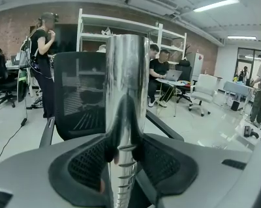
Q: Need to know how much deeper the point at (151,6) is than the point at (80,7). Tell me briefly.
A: About 0.27 meters.
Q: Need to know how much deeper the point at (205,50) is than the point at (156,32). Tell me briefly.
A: About 1.50 meters.
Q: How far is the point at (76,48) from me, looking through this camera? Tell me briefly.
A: Somewhere near 1.92 meters.
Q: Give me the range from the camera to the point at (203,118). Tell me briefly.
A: That's 1.98 meters.
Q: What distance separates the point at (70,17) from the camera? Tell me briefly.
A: The camera is 1.78 meters from the point at (70,17).
